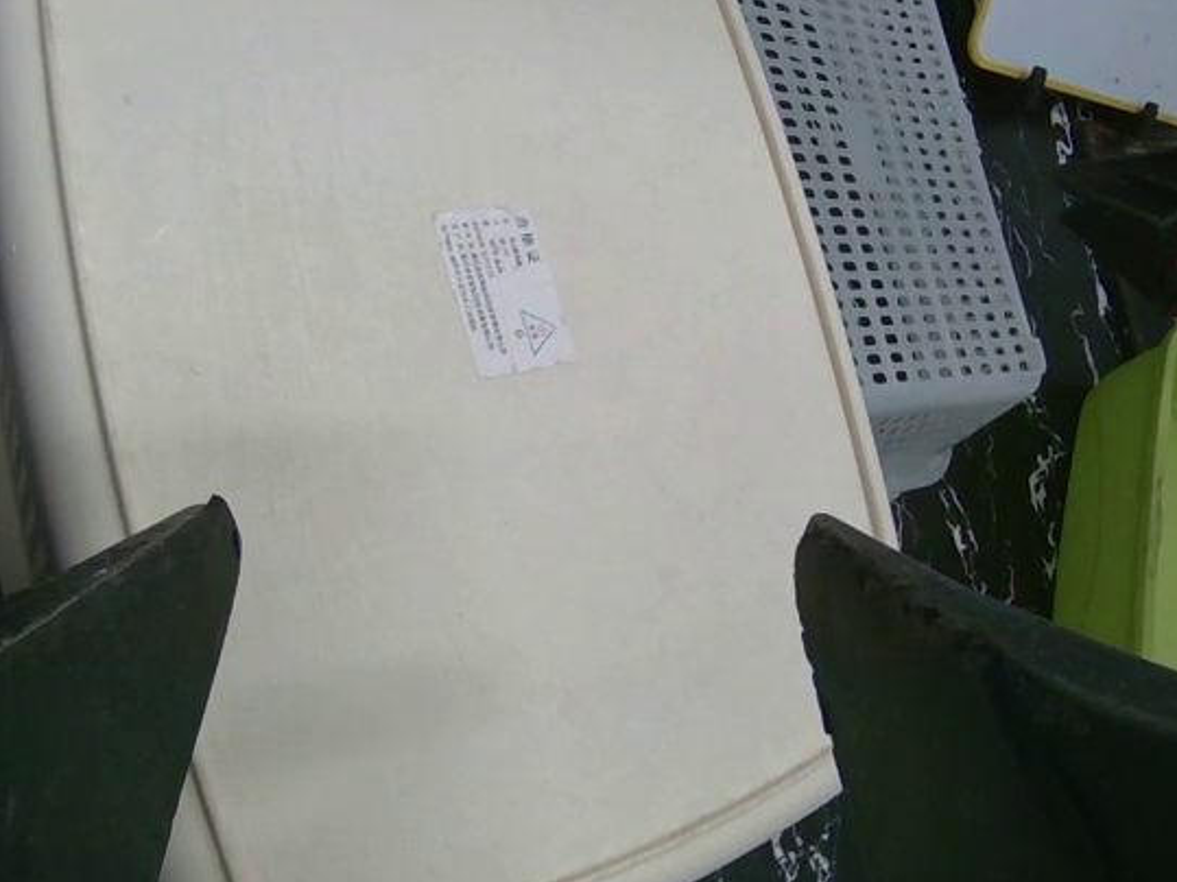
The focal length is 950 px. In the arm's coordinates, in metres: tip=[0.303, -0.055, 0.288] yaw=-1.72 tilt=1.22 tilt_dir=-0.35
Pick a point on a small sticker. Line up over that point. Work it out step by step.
Small sticker: at (503, 289)
Going straight down, the gripper lands at: (348, 581)
Gap right in the picture ≈ 0.039 m
Gap up in the picture ≈ 0.081 m
Picture right, in the arm's axes = (cos(yaw), sin(yaw)) = (cos(-1.72), sin(-1.72)) = (-0.149, -0.989)
Picture up, in the arm's axes = (-sin(yaw), cos(yaw)) = (0.989, -0.149)
Move = gap right * picture right + gap up * picture up = 0.039 * (-0.149, -0.989) + 0.081 * (0.989, -0.149) = (0.074, -0.051) m
Goal = tip + move = (0.303, -0.055) + (0.074, -0.051) = (0.377, -0.106) m
Distance to move = sqrt(0.074^2 + (-0.051)^2) = 0.090 m
Lined up already (within 0.02 m)? 0.090 >= 0.02, so no
